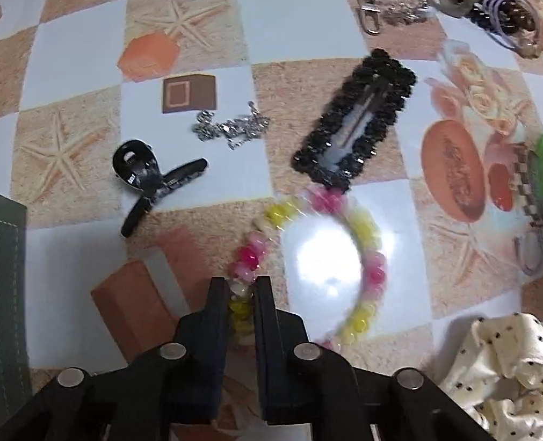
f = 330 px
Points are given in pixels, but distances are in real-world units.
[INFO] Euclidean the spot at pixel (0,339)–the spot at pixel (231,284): 4 in.
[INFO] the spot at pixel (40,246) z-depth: 5 in.
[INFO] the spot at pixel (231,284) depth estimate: 5 in.
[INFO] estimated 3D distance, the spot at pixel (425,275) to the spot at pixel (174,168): 5 in.
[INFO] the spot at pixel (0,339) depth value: 4 in.
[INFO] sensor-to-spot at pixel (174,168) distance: 5 in.
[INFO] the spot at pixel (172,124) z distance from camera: 6 in.
